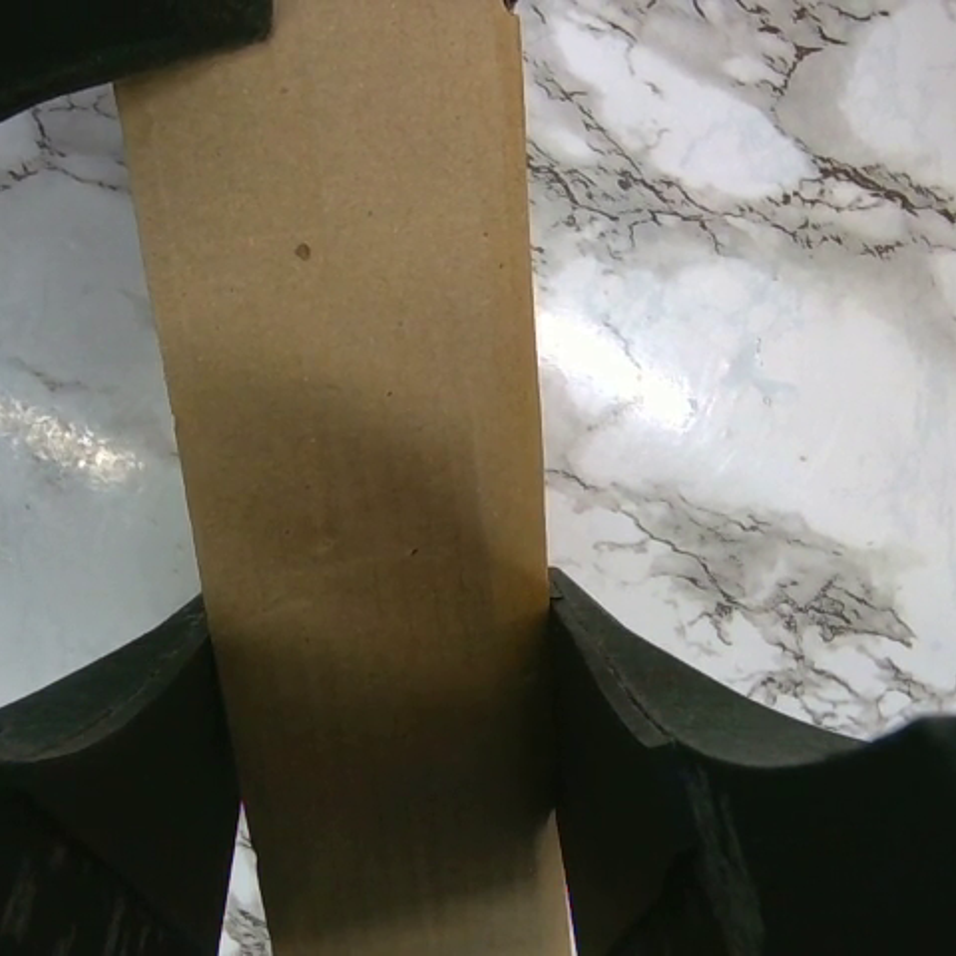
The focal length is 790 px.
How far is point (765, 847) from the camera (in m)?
0.051
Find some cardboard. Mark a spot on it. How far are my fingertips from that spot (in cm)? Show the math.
Where the fingertips would meet: pixel (399, 585), depth ~ 14.9 cm
Cardboard: pixel (327, 174), depth ~ 9.6 cm
Ahead = object depth - fingertip depth = 9.6 - 14.9 = -5.3 cm
Right of the fingertips ~ -0.7 cm
Down from the fingertips ~ -5.8 cm
Distance = sqrt(ahead**2 + right**2 + down**2) = sqrt((-5.3)**2 + (-0.7)**2 + (-5.8)**2) = 7.9 cm
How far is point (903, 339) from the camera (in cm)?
21.8
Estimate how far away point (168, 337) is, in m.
0.099
